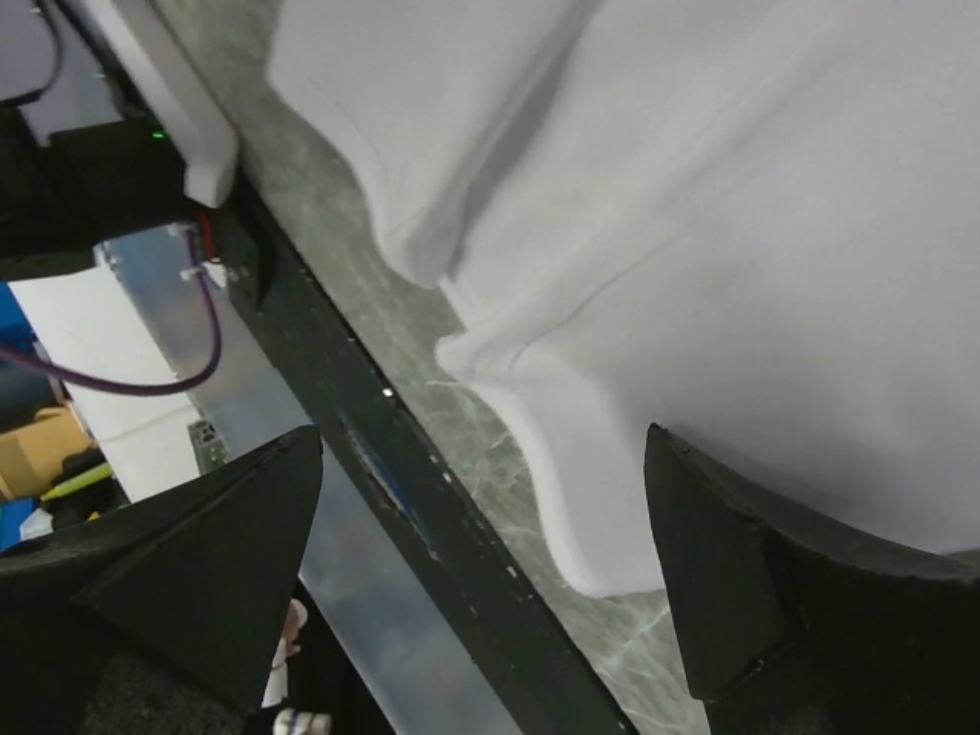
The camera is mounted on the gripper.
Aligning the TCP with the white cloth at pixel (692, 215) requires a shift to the right.
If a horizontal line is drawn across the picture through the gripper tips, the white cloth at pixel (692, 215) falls above it.
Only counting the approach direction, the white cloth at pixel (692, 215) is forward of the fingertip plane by 2.8 cm.
